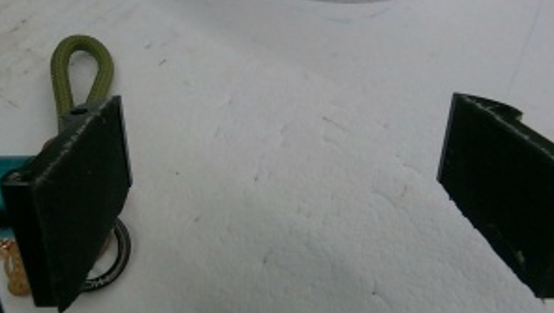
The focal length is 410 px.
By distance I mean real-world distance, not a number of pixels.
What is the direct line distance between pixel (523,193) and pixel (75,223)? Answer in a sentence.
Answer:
I'd say 8.7cm.
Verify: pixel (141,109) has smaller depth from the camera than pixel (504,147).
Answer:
No.
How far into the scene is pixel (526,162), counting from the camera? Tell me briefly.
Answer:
About 8.1cm.
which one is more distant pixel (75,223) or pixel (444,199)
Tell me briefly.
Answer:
Looks like pixel (444,199).
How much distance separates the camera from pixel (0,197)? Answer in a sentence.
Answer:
That's 7.1cm.
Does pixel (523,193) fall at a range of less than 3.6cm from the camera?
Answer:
No.
